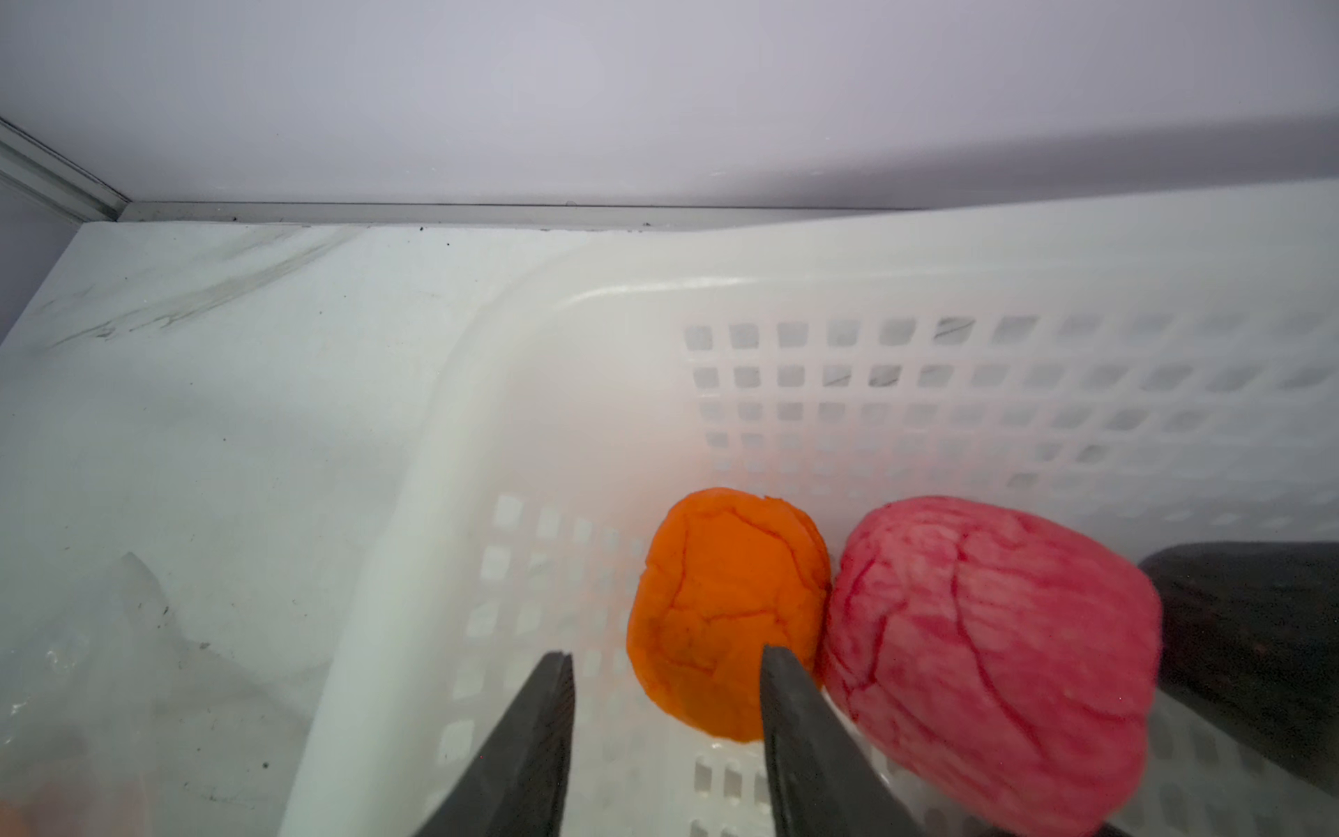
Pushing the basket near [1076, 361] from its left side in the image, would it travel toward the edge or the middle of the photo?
The edge

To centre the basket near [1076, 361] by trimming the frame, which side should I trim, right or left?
Left

